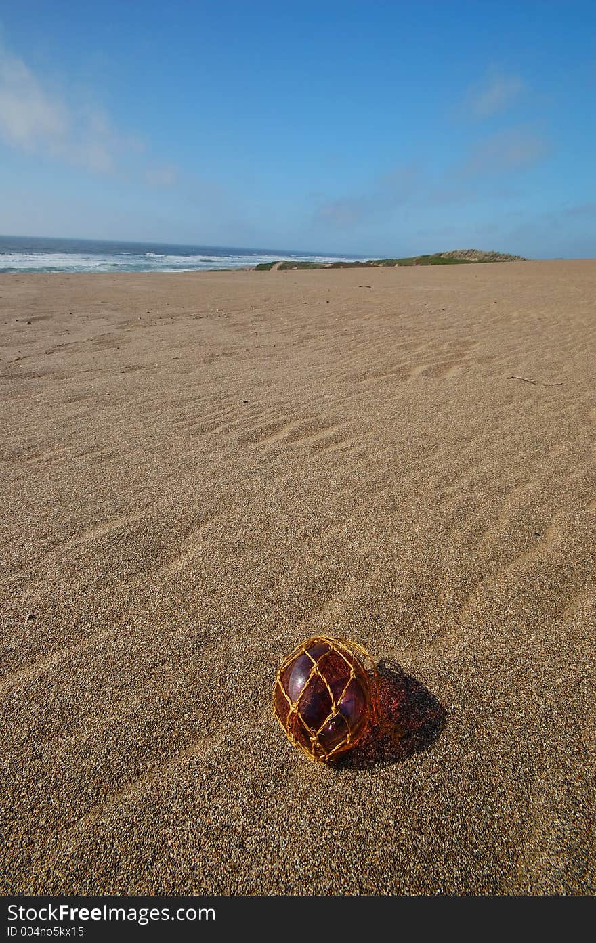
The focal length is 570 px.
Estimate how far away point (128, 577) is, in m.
0.68
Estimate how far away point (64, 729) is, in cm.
50.1
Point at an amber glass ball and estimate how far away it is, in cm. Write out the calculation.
Pixel: (324, 697)
Edges: (322, 760), (327, 638)
Size in pixels = sqrt((327 - 322)^2 + (760 - 638)^2) = 122 px
Physical size: about 10.0 cm
Distance = focal length * physical size / size in pixels = 570 * 10.0 / 122 = 46.7 cm
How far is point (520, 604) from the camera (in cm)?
62.8
